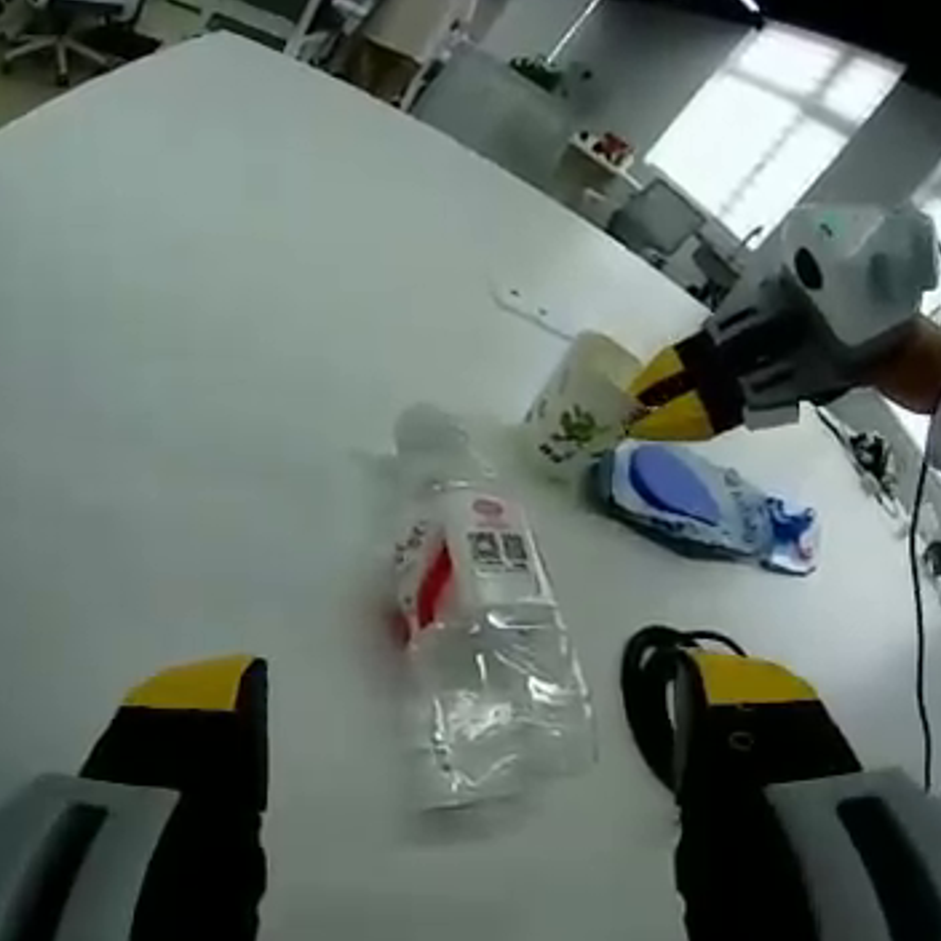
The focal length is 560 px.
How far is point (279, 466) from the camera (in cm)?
24.1
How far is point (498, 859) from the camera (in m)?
0.16
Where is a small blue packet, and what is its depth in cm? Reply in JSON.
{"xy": [683, 501], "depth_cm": 42.6}
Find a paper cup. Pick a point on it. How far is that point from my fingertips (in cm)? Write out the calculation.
Where the fingertips would meet: pixel (460, 631), depth ≈ 12.4 cm
Paper cup: pixel (581, 413), depth ≈ 32.8 cm
Forward = object depth - fingertip depth = 32.8 - 12.4 = 20.4 cm
Right of the fingertips ≈ 6.7 cm
Down from the fingertips ≈ -5.1 cm
Total distance = √(forward² + right² + down²) = √(20.4² + 6.7² + (-5.1)²) = 22.1 cm
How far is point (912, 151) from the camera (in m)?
2.16
